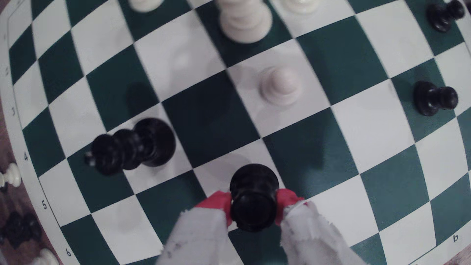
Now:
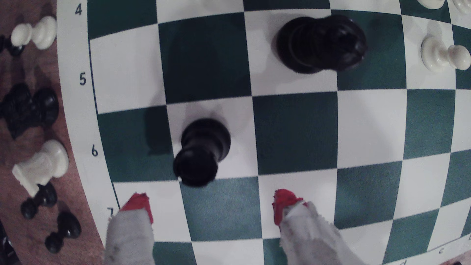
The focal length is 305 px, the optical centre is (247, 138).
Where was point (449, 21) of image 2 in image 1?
[294, 37]
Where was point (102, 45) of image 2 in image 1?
[45, 182]
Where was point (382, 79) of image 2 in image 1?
[230, 142]
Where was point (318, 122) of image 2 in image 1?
[188, 201]
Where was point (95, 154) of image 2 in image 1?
[69, 256]
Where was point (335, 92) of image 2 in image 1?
[192, 172]
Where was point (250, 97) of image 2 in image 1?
[134, 197]
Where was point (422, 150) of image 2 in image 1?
[313, 187]
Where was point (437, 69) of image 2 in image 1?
[286, 102]
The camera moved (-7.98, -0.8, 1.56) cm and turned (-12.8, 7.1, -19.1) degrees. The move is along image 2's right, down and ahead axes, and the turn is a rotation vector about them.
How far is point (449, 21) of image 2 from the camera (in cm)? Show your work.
In image 1: (294, 37)
Lens distortion: too large to triangulate
Depth by eye ≈ 11.0 cm
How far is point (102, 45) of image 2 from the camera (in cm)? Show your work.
In image 1: (45, 182)
Lens distortion: too large to triangulate
Depth by eye ≈ 11.6 cm
